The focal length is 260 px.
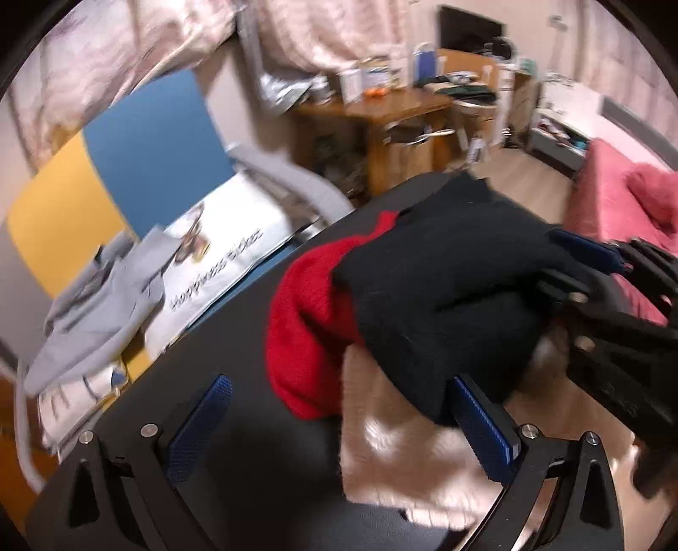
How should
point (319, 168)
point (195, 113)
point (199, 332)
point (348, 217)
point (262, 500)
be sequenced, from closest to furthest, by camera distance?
point (262, 500) < point (199, 332) < point (348, 217) < point (195, 113) < point (319, 168)

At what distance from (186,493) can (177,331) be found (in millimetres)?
375

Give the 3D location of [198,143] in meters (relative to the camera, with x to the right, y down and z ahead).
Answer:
(-0.401, -0.440, 0.578)

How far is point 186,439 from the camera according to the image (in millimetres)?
67

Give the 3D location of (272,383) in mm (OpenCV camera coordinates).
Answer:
(-70, 92, 263)

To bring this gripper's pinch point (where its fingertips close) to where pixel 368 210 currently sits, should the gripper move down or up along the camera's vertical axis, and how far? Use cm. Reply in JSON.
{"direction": "up", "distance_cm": 17.7}

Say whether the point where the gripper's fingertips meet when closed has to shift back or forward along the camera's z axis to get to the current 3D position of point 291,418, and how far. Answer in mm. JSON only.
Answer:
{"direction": "forward", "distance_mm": 116}

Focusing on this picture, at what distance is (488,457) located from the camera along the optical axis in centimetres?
6.6

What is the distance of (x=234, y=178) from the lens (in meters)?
0.645

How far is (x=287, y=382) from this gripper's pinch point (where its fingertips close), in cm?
13.1

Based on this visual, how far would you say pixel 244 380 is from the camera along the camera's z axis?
0.276 m

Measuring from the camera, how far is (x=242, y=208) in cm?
58.0

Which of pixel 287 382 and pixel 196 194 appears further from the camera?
pixel 196 194

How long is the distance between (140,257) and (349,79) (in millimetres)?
887

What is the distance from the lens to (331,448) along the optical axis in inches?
8.90

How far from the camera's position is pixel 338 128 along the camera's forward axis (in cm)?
96.9

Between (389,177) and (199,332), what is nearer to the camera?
(199,332)

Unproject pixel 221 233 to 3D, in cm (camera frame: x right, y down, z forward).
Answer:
(-26.9, -14.5, 54.9)

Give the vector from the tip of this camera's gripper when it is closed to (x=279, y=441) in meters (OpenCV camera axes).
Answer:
(-0.060, 0.113, 0.103)

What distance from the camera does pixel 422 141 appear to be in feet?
2.732

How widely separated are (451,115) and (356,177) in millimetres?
664

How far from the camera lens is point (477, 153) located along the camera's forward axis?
1.199 metres

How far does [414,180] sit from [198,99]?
2.136 feet

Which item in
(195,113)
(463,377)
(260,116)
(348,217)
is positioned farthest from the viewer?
(260,116)

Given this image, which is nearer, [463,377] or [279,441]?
[463,377]

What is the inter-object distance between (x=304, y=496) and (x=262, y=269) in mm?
483

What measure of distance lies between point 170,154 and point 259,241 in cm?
39.6
